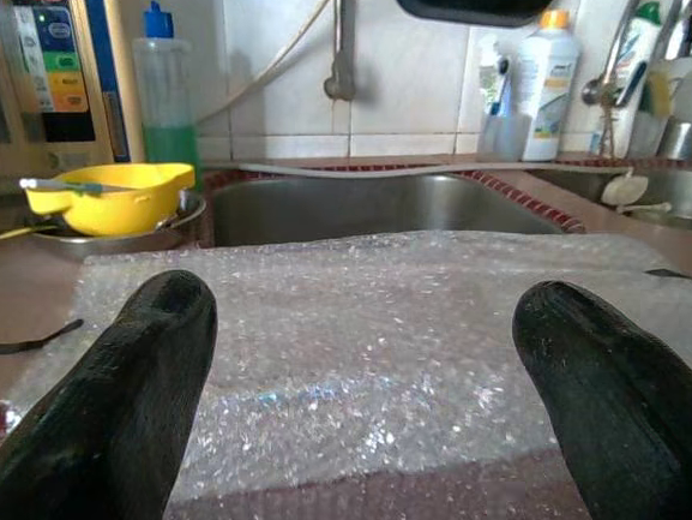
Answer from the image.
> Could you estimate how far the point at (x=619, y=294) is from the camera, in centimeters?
35.6 centimeters.
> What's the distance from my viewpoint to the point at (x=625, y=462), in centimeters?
6.8 centimeters.
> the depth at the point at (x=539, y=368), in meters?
0.094 meters.
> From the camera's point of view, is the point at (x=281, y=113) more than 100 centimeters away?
No.
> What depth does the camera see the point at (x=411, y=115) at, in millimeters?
818 millimeters.
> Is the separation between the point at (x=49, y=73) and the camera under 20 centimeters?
No.
